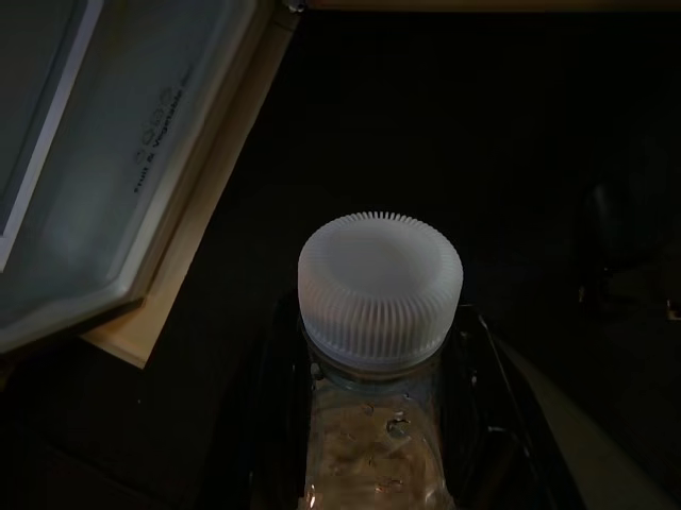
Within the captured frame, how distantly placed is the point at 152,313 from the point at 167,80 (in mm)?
323

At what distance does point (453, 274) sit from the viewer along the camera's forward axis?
72mm

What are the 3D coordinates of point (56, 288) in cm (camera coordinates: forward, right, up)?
(45.3, -30.2, -3.6)

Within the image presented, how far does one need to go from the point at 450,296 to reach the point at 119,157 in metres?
0.489

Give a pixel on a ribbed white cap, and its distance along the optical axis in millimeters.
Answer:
(379,287), 68 millimeters

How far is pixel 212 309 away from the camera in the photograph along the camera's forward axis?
620 mm

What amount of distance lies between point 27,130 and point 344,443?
1.639 ft

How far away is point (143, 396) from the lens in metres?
0.628

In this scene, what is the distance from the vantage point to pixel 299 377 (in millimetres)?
70

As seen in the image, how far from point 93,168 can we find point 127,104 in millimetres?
77

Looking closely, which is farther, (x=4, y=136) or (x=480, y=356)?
(x=4, y=136)

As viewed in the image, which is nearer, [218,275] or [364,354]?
[364,354]

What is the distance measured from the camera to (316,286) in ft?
0.228

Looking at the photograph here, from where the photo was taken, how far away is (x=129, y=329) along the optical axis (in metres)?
0.621

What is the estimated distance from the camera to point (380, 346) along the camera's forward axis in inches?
2.65

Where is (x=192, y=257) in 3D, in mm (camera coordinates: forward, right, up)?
(609, -214, -5)

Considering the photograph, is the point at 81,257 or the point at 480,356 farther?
the point at 81,257

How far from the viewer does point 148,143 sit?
0.478 meters
